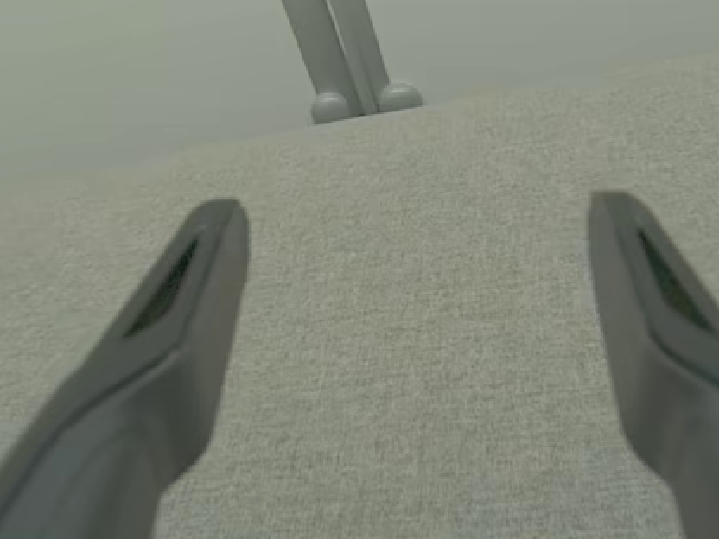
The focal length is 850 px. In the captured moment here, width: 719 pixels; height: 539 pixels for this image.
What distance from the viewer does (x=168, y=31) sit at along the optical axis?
0.791 meters

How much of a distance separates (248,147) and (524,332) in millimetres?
239

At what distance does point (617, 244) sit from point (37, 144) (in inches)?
34.86

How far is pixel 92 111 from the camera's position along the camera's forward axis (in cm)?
85.8

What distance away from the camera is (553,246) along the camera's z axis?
1.076 ft

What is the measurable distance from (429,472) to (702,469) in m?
0.192

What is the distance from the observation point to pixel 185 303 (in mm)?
91

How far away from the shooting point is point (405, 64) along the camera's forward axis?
0.771m

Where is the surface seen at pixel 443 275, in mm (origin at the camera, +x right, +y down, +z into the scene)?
(33, 2, 333)

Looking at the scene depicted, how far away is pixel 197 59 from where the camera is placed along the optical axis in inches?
31.75

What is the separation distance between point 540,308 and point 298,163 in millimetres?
187

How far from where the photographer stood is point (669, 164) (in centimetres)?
35.0

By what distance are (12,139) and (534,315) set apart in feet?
2.442

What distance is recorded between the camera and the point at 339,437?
285 millimetres

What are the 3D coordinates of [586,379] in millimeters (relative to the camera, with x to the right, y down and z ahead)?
(72, 34, 275)

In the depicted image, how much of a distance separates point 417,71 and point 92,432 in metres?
0.728

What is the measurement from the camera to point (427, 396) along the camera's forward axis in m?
0.288

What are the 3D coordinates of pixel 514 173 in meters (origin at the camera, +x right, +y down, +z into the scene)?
(0.070, -0.043, 0.378)
